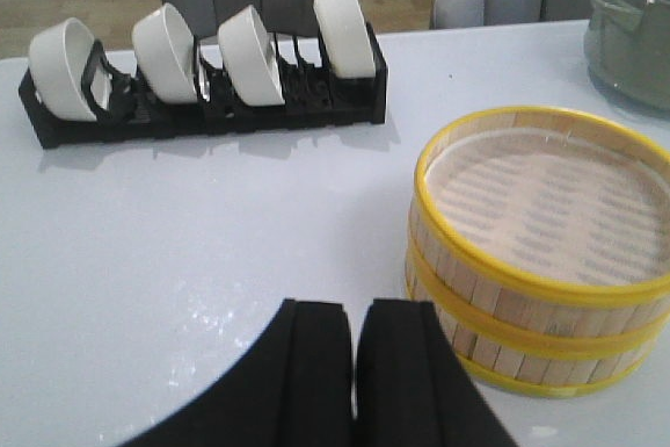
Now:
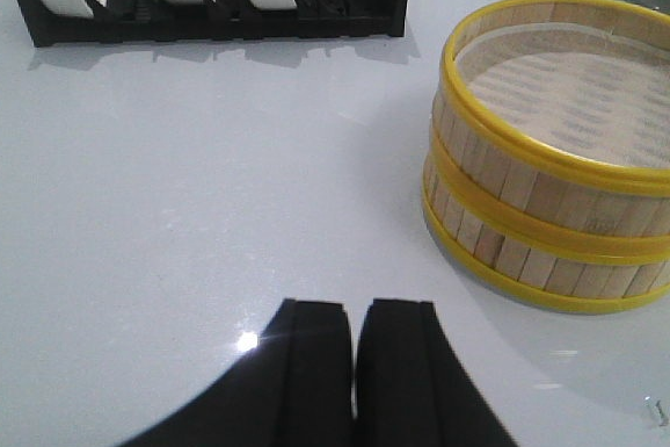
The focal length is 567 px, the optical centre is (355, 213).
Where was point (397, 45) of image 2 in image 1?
[378, 132]
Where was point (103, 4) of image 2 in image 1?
[105, 107]
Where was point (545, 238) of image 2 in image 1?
[513, 339]
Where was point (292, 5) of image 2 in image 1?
[280, 101]
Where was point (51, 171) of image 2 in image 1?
[64, 277]
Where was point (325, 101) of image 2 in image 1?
[313, 192]
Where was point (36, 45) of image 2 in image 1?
[44, 148]
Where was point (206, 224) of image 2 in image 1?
[209, 325]
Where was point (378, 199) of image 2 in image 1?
[365, 290]
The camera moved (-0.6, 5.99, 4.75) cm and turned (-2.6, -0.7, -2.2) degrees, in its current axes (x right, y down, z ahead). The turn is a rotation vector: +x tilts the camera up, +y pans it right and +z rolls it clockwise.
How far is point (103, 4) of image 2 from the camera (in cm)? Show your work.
Same point in image 1: (105, 107)
Lens distortion: small
With the camera's turn undone = (105, 107) rotated by (2.6, 0.7, 2.2) degrees = (116, 71)
Parallax in y = 71 - 4 = 67 px
Pixels from centre = 71 - 213 = -142 px
Depth = (focal length * move down - pixels from centre * move ahead) / parallax = (567 * 5.99 - (-142) * 4.75) / 67 = (3396.33 - (-674.5)) / 67 = 4070.83 / 67 = 60.8 cm
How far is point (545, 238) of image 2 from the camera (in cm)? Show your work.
Same point in image 1: (513, 339)
Lens distortion: small
With the camera's turn undone = (513, 339) rotated by (2.6, 0.7, 2.2) degrees = (515, 319)
Parallax in y = 319 - 238 = 81 px
Pixels from centre = 319 - 213 = 106 px
Depth = (focal length * move down - pixels from centre * move ahead) / parallax = (567 * 5.99 - 106 * 4.75) / 81 = (3396.33 - 503.5) / 81 = 2892.83 / 81 = 35.7 cm
